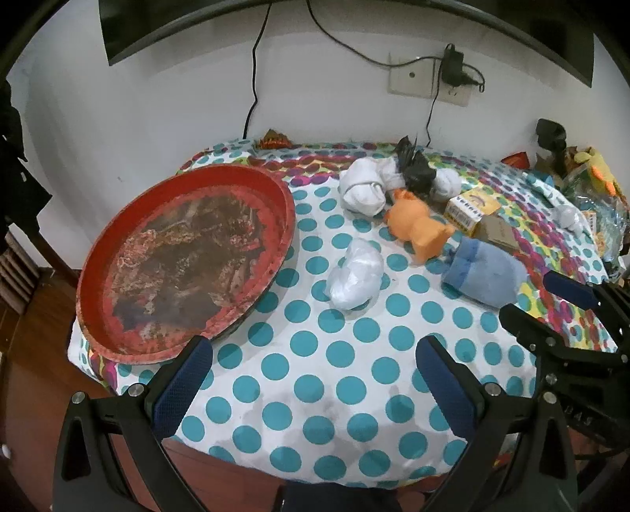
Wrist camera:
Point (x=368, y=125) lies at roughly 41.4 cm from the camera.
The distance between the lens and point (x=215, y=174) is 35.9 cm.
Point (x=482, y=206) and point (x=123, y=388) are 48.7 cm apart.
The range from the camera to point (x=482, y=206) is 26.4 cm.
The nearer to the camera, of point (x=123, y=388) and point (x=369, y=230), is point (x=123, y=388).
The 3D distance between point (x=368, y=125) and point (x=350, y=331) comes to 40.2 cm.
